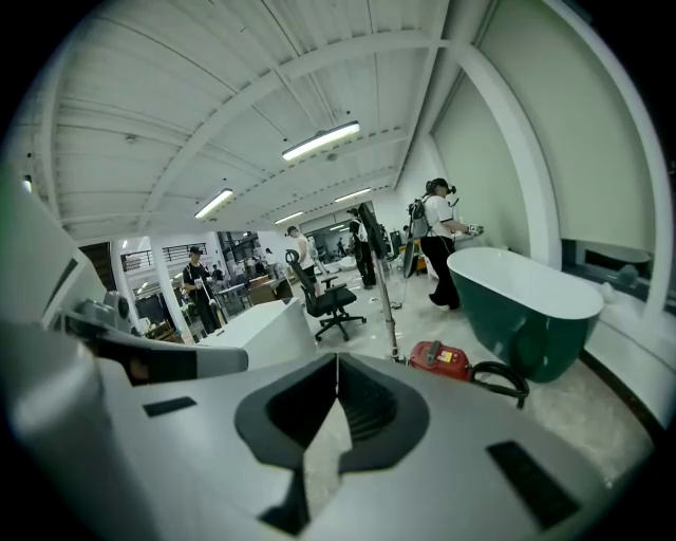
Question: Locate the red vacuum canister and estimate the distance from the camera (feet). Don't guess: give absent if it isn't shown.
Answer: 443,360, 1.9 ft

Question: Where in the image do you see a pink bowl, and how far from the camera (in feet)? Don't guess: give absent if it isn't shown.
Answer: absent

